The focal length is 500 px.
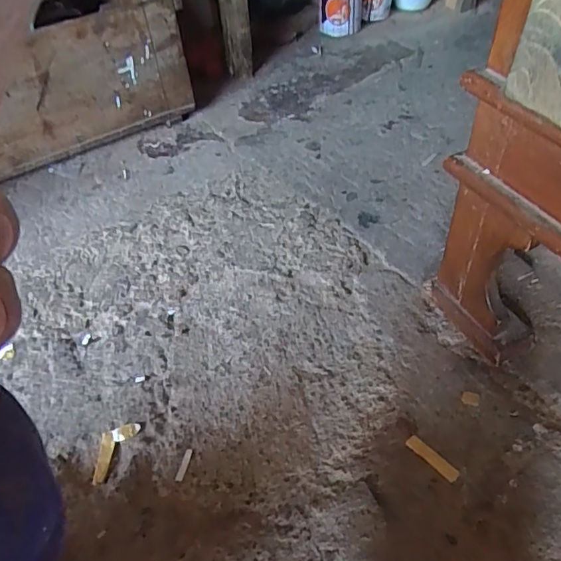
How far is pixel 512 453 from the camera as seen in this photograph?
1.670 ft

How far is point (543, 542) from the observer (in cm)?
44.5

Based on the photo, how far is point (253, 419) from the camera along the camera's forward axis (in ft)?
1.86

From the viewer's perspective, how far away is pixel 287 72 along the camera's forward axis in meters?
1.12

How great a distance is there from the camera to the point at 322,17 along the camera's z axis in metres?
1.26

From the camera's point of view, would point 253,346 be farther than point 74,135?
No

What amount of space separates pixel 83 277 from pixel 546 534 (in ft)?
2.16

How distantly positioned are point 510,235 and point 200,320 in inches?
15.71

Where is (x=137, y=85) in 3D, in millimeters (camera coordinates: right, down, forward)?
(-252, -346, 922)

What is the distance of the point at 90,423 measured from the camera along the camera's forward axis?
0.58m

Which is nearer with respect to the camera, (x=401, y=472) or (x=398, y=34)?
(x=401, y=472)

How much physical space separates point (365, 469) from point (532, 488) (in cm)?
16.8

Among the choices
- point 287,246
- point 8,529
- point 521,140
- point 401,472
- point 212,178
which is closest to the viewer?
point 8,529

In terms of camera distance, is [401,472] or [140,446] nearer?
[401,472]

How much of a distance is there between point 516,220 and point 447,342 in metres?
0.19

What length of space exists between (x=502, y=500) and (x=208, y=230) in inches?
21.59

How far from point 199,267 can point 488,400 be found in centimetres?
43.2

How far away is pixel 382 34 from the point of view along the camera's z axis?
50.21 inches

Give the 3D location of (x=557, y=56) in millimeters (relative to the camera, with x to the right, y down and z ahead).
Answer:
(197, -159, 351)

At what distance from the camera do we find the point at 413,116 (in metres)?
0.99

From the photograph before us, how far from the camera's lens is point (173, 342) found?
653mm

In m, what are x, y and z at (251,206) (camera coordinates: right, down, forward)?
(-0.046, -0.119, 0.825)

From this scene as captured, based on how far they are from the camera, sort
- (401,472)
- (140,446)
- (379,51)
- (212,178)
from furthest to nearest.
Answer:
1. (379,51)
2. (212,178)
3. (140,446)
4. (401,472)
